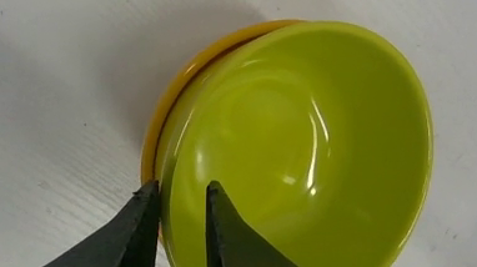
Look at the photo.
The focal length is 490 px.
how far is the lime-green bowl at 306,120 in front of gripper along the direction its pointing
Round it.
7 centimeters
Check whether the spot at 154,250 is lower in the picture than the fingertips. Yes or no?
yes
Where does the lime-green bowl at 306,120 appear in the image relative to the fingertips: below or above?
above
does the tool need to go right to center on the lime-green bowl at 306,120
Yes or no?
yes
